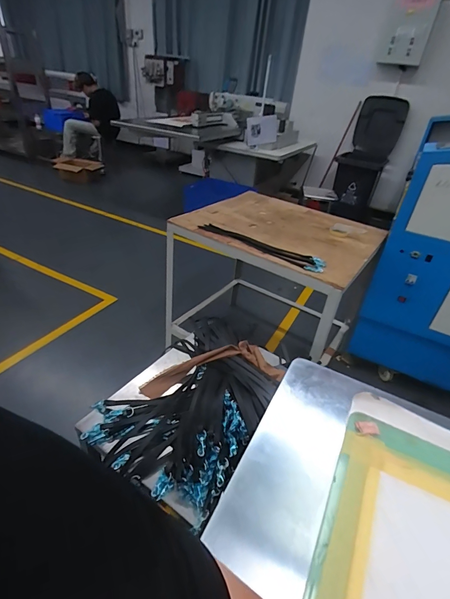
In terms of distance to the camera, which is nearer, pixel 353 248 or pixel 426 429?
pixel 426 429

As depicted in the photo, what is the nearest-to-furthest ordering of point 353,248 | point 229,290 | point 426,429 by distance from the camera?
point 426,429
point 353,248
point 229,290

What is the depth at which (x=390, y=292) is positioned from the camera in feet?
4.684

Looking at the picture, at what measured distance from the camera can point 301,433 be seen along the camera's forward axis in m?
0.476

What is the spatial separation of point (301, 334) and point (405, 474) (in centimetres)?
162.6

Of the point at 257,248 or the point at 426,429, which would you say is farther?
the point at 257,248

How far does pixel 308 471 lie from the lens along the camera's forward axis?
43.2 cm

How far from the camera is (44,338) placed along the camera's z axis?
185.6 centimetres

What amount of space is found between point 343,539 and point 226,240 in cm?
104.1

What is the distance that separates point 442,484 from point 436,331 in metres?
1.194

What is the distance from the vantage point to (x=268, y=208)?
5.344 feet

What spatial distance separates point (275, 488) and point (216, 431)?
0.308 m

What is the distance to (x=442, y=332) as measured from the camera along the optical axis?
1.427 metres

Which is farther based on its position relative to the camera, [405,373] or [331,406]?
[405,373]

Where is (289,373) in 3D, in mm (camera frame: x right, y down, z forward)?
(111, 127, 570)

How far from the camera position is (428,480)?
43.5cm

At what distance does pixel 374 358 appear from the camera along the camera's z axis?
1.634m

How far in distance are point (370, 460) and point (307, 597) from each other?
0.183 meters

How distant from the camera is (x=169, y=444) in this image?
0.712 metres

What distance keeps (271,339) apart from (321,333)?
861 millimetres

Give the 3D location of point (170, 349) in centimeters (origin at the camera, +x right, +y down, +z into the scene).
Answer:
(-15.8, 14.4, 95.5)

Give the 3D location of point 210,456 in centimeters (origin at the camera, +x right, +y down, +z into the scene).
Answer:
(-2.9, 32.1, 67.9)

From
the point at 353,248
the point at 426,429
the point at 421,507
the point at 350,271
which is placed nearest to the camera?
the point at 421,507
